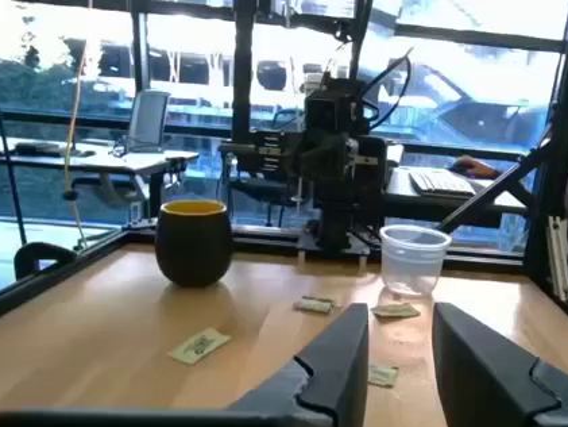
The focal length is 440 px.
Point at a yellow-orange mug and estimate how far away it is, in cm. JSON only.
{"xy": [194, 241], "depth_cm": 57.3}
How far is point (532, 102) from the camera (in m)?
3.280
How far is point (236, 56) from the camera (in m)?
1.036
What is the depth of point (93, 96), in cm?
315.5
